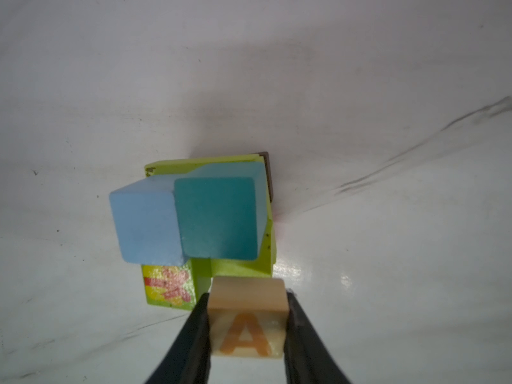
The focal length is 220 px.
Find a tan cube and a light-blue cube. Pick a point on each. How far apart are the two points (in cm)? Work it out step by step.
Tan cube: pixel (248, 308), depth ≈ 7.9 cm
Light-blue cube: pixel (143, 208), depth ≈ 8.3 cm
Difference across the image ≈ 5.3 cm
Depth difference = 8.3 - 7.9 = 0.4 cm
Straight-line distance = √(difference across the image² + depth difference²) = √(5.3² + 0.4²) = 5.3 cm
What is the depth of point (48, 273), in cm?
21.9
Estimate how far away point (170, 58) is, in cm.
14.1
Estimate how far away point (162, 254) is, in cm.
8.7
